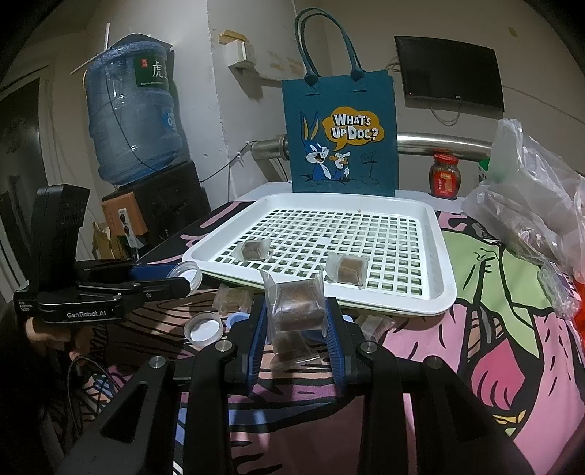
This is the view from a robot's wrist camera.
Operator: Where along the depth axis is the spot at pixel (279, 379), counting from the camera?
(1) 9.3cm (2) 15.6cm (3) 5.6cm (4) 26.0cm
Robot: (2) 15.6cm
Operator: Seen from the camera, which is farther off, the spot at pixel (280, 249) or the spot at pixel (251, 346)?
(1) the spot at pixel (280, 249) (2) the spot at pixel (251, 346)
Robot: (1) the spot at pixel (280, 249)
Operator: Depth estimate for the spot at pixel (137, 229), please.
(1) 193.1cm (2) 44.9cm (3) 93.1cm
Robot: (2) 44.9cm
